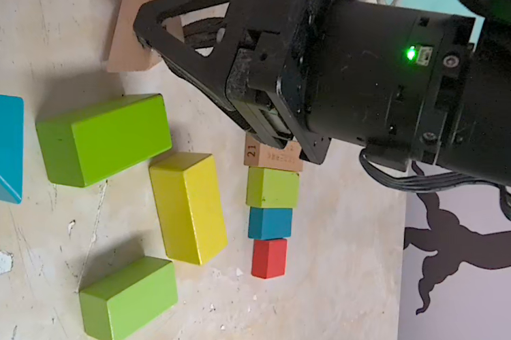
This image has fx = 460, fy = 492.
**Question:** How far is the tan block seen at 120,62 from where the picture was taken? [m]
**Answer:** 0.249 m.

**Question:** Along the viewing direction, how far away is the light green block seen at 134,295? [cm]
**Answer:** 24.6 cm.

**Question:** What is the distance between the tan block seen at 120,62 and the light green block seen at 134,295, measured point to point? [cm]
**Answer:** 11.9 cm.

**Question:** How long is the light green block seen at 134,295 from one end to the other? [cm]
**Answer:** 5.5 cm.

